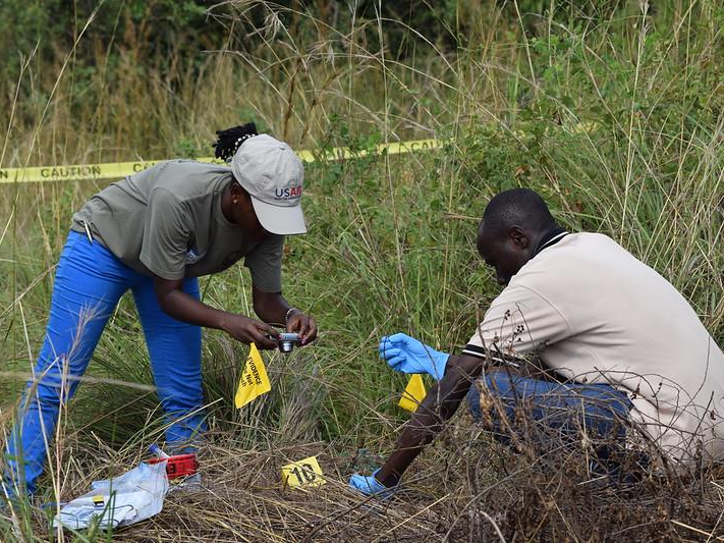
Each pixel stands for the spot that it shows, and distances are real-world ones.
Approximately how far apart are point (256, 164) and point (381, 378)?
1870mm

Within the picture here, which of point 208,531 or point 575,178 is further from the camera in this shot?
point 575,178

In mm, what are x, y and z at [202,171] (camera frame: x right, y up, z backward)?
(-594, 371, -7904)

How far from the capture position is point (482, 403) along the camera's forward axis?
5.51 metres

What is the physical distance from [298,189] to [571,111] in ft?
9.47

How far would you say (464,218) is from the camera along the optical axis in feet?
31.1

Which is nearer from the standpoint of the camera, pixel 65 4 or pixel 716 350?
pixel 716 350

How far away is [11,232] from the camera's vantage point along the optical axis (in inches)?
499

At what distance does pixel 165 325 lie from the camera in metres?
8.42

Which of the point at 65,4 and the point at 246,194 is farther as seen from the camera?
the point at 65,4

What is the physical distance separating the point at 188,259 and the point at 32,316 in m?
2.61

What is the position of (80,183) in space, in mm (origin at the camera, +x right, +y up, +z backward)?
(-1836, 572, -13897)

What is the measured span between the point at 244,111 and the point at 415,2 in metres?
3.24

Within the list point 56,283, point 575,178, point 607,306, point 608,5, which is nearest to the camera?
point 607,306

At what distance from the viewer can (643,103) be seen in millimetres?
9902

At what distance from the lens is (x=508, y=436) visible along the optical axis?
5881 mm

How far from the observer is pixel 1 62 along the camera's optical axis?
1837cm

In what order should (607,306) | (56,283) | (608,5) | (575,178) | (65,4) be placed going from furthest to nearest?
(65,4) → (608,5) → (575,178) → (56,283) → (607,306)

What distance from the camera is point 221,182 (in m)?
7.81

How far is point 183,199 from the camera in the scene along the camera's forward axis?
7615mm

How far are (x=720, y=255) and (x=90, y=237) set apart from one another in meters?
2.57

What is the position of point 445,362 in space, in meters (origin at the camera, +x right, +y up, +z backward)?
(0.30, -0.33, -7.66)

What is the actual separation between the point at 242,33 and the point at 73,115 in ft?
5.32
